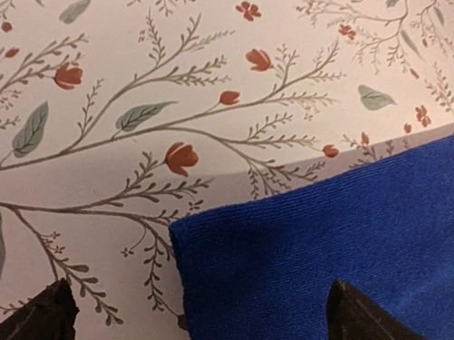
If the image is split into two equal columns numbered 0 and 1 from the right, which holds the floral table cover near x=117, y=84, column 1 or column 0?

Column 1.

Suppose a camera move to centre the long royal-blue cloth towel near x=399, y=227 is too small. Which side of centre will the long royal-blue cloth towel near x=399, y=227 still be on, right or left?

Right.

